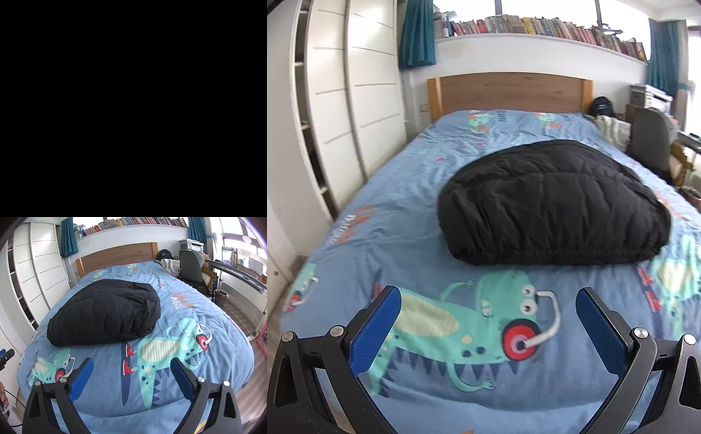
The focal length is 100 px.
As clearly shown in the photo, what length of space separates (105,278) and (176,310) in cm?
122.4

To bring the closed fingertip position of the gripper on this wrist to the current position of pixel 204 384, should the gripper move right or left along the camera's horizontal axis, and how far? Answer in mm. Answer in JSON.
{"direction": "right", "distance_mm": 55}

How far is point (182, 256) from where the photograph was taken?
103.7cm

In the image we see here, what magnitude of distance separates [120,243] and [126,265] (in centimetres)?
53.8

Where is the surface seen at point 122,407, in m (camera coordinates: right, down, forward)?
(-0.025, 0.201, 0.210)

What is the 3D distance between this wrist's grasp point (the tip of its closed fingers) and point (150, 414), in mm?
178

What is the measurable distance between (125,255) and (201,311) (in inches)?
66.45

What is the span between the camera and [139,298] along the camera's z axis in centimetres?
37.5

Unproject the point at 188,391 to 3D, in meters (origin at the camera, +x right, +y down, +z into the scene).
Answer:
(0.046, 0.050, 0.062)

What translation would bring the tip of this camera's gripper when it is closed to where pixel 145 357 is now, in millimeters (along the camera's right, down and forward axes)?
(40, 49, 175)

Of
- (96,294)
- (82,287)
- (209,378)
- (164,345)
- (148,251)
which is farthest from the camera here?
(148,251)

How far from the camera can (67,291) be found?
1585 millimetres

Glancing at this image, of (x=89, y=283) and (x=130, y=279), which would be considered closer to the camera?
(x=130, y=279)

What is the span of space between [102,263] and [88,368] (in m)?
1.992

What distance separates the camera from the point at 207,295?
1.492 metres

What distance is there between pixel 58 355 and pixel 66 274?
191.5 cm

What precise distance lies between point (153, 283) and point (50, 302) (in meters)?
1.447

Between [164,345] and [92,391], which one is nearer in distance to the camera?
[92,391]

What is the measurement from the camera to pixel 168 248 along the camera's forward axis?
55.18 inches

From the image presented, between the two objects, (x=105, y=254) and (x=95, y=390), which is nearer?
(x=95, y=390)

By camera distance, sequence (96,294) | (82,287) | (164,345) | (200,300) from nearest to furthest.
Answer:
(164,345) < (96,294) < (200,300) < (82,287)

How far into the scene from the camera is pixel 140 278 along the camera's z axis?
0.963m

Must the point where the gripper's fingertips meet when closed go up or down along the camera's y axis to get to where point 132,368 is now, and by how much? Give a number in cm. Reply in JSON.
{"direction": "down", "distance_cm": 7.8}

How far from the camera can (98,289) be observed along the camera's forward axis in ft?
1.354

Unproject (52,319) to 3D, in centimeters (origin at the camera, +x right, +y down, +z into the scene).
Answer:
(-39.7, -5.2, 39.9)

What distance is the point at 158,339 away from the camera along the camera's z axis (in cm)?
34.5

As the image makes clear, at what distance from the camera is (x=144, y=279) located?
950 millimetres
